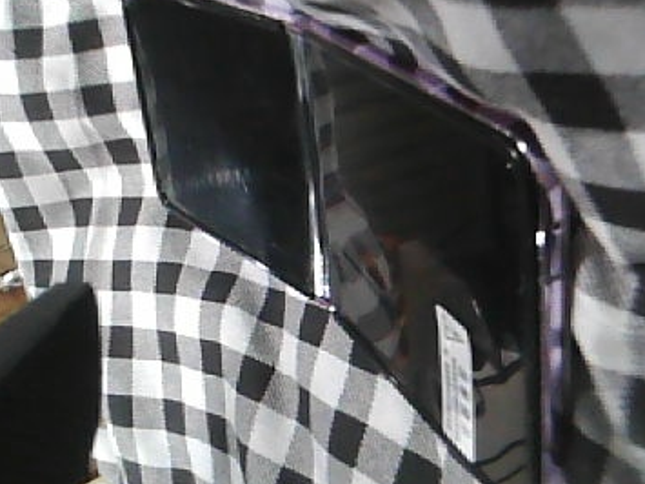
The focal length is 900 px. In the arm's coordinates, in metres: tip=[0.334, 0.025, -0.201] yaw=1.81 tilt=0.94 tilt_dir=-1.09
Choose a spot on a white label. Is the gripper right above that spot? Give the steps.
White label: pixel (455, 352)
Going straight down, the gripper lands at: (574, 247)
Error right in the picture ≈ -0.019 m
Error up in the picture ≈ -0.035 m
Picture right, in the arm's axes = (cos(yaw), sin(yaw)) = (cos(1.81), sin(1.81)) = (-0.237, 0.972)
Picture up, in the arm's axes = (-sin(yaw), cos(yaw)) = (-0.972, -0.237)
Move = error right × picture right + error up × picture up = -0.019 × (-0.237, 0.972) + (-0.035) × (-0.972, -0.237) = (0.039, -0.010) m
Goal = tip + move = (0.334, 0.025) + (0.039, -0.010) = (0.373, 0.015) m
Length of the move = √(0.039² + (-0.010)²) = 0.040 m
Lined up (within 0.02 m)? 0.040 ≥ 0.02, so no
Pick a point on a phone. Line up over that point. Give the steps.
Phone: pixel (402, 201)
Going straight down, the gripper lands at: (574, 247)
Error right in the picture ≈ -0.042 m
Error up in the picture ≈ -0.017 m (as if seen from straight overhead; perspective puts the point's pixel above the landing spot)
Picture right, in the arm's axes = (cos(yaw), sin(yaw)) = (cos(1.81), sin(1.81)) = (-0.237, 0.972)
Picture up, in the arm's axes = (-sin(yaw), cos(yaw)) = (-0.972, -0.237)
Move = error right × picture right + error up × picture up = -0.042 × (-0.237, 0.972) + (-0.017) × (-0.972, -0.237) = (0.026, -0.037) m
Goal = tip + move = (0.334, 0.025) + (0.026, -0.037) = (0.360, -0.012) m
Length of the move = √(0.026² + (-0.037)²) = 0.045 m
Lined up to begin with (within 0.02 m)? 0.045 ≥ 0.02, so no
